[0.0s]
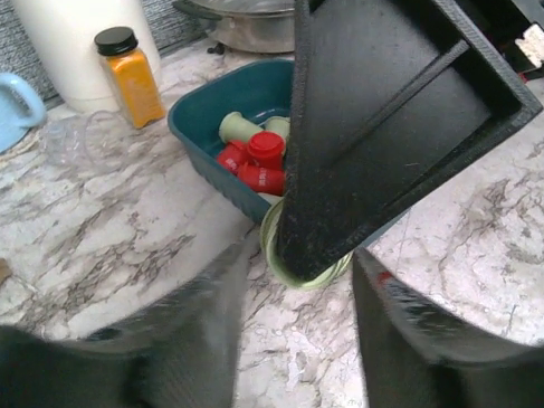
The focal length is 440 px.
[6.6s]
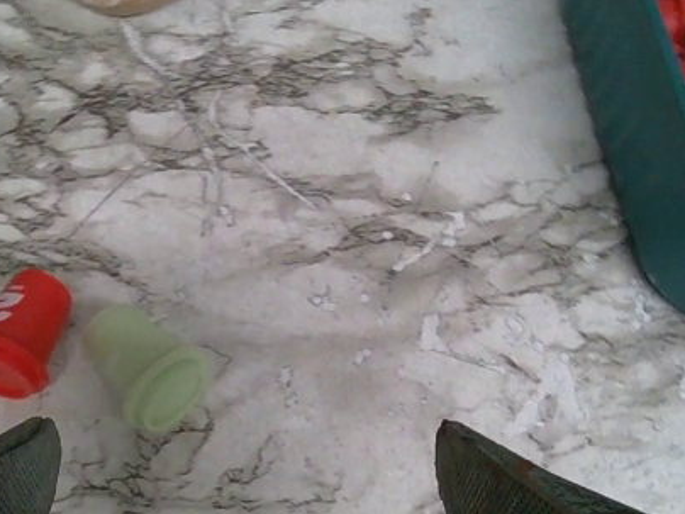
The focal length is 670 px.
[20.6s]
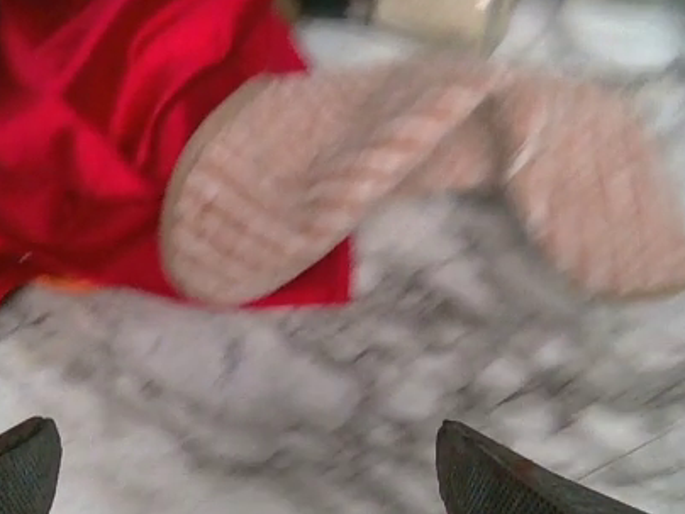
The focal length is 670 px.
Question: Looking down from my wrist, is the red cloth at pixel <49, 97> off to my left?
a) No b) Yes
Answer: b

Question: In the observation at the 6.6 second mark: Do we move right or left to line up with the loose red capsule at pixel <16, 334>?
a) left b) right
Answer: a

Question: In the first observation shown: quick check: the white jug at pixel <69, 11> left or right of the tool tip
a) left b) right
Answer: a

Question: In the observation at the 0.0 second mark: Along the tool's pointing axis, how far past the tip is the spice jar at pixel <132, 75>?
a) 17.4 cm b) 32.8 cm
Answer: b

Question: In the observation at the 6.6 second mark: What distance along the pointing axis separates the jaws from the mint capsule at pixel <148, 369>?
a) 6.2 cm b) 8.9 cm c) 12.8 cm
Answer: a

